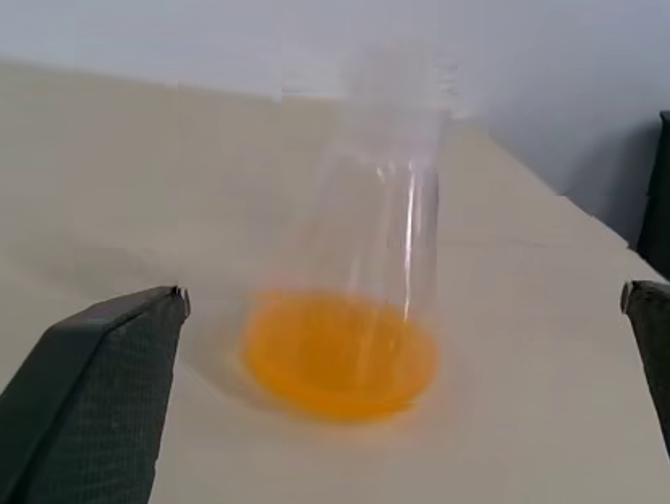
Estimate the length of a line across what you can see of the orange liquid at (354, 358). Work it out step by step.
True span ≈ 9.5 cm
Edge pixels: (245, 339), (433, 373)
Span in the image = √((433 − 245)² + (373 − 339)²) = 191 px
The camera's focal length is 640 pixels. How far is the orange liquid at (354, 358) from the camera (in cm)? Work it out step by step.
Depth = focal length × true span / span in the image = 640 × 9.5 / 191 = 31.8 cm
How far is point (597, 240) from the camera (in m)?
0.583
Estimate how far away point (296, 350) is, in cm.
30.7
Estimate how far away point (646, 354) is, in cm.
9.6
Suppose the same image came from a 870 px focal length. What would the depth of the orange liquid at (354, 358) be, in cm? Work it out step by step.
Depth = focal length × true span / span in the image = 870 × 9.5 / 191 = 43.3 cm
